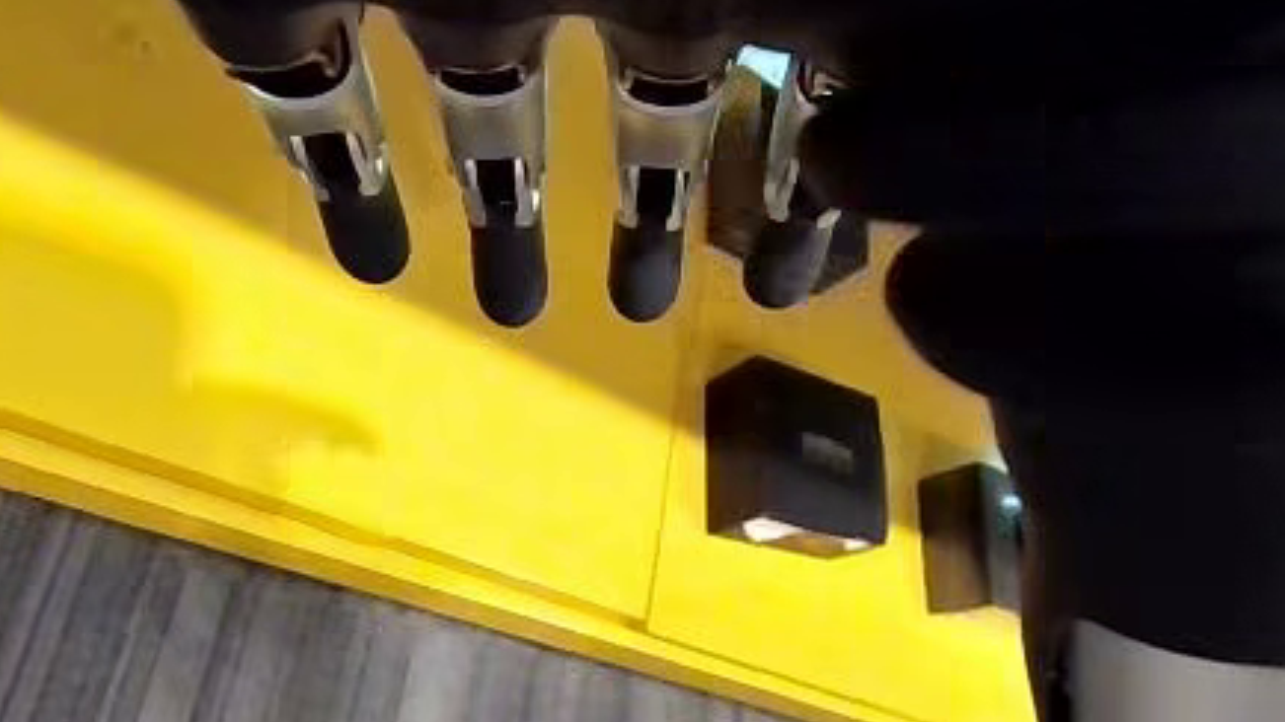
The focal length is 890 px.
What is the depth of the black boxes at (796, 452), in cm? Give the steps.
Real span ≈ 12.7 cm
Edge pixels: (796, 368), (796, 548)
Span in the image = 548 - 368 = 180 px
Distance = focal length * real span / span in the image = 890 * 12.7 / 180 = 62.8 cm
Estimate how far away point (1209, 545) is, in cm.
7.0
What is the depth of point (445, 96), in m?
0.12
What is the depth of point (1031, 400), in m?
0.07
